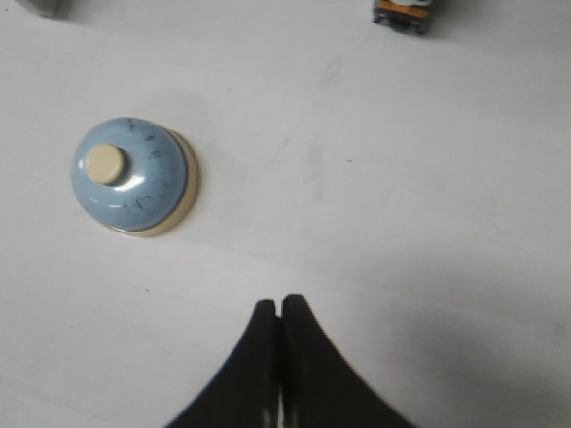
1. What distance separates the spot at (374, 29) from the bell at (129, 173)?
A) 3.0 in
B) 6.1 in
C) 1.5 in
B
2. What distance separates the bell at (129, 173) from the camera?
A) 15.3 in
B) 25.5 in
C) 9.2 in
C
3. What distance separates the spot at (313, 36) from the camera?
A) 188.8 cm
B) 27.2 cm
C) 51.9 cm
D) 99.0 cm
B
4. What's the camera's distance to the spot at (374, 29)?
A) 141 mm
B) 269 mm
B
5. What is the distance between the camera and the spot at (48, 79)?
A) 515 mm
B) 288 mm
B
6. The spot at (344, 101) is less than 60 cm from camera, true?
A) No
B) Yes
B
